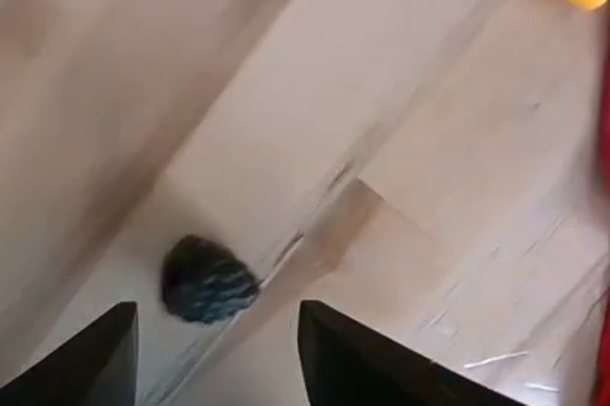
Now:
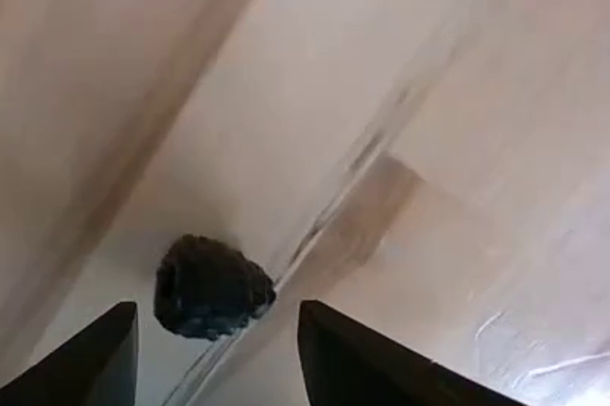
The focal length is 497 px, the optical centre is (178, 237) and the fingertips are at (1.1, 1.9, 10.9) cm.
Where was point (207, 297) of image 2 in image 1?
[206, 287]
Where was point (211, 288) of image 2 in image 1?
[209, 280]
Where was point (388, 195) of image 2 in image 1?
[356, 212]
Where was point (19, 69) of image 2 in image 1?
[59, 88]
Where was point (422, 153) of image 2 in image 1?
[385, 179]
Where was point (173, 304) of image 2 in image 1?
[178, 290]
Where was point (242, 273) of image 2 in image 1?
[234, 270]
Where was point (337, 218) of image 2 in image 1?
[315, 229]
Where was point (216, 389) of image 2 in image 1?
[208, 371]
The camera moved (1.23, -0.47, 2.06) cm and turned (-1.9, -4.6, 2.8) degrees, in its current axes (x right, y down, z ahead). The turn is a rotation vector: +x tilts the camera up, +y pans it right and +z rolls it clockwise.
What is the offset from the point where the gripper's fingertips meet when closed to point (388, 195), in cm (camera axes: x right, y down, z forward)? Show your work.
In image 1: (356, 212)
Lens distortion: small
With the camera's turn undone = (356, 212) rotated by (1.9, 4.6, -2.8) degrees = (401, 184)
Shift in x = 401 - 388 = 13 px
Pixels from centre = 401 - 178 = 223 px
Depth = (focal length * move right - pixels from centre * move ahead) / shift = (497 * 1.23 - 223 * 2.06) / 13 = (611.31 - 459.38) / 13 = 151.93 / 13 = 11.7 cm
Right of the camera = (x - centre x) * depth / focal length = (388 - 178) * 11.7 / 497 = 4.9 cm
Down from the camera = (y - centre y) * depth / focal length = (195 - 237) * 11.7 / 497 = -1.0 cm
From the fingertips = (right, down, depth) - fingertips = (4.9, -1.0, 11.7) - (1.1, 1.9, 10.9) = (3.8, -2.9, 0.8) cm
Would the fingertips close on that exact spot? no
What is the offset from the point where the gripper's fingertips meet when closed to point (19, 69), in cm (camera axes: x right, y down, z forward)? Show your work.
In image 1: (59, 88)
Lens distortion: small
With the camera's turn undone = (59, 88) rotated by (1.9, 4.6, -2.8) degrees = (92, 77)
Shift in x = 92 - 19 = 73 px
Pixels from centre = 92 - 178 = -86 px
Depth = (focal length * move right - pixels from centre * move ahead) / shift = (497 * 1.23 - (-86) * 2.06) / 73 = (611.31 - (-177.16)) / 73 = 788.47 / 73 = 10.8 cm
Right of the camera = (x - centre x) * depth / focal length = (19 - 178) * 10.8 / 497 = -3.5 cm
Down from the camera = (y - centre y) * depth / focal length = (69 - 237) * 10.8 / 497 = -3.7 cm
From the fingertips = (right, down, depth) - fingertips = (-3.5, -3.7, 10.8) - (1.1, 1.9, 10.9) = (-4.6, -5.6, -0.1) cm
Would the fingertips close on that exact spot? no
